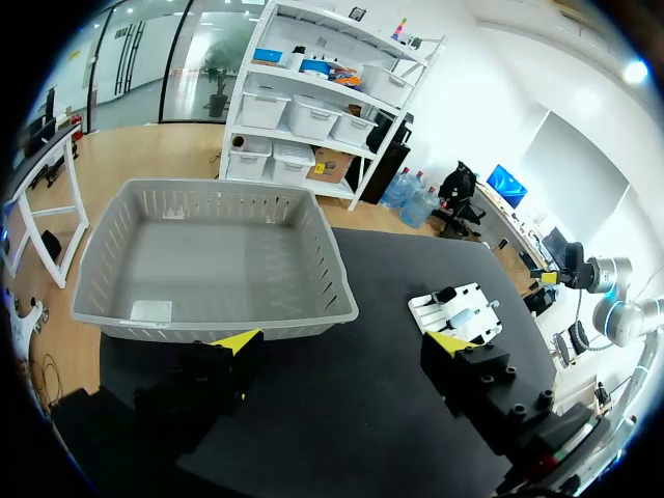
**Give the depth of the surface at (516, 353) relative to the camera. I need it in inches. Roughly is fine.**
16 inches

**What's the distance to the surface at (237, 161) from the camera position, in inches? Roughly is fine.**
51 inches

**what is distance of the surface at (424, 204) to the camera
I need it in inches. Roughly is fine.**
80 inches

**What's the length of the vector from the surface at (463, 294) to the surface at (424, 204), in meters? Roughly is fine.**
1.74 meters

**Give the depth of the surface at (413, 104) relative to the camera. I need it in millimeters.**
1735 millimeters

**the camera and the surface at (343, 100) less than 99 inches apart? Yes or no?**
Yes

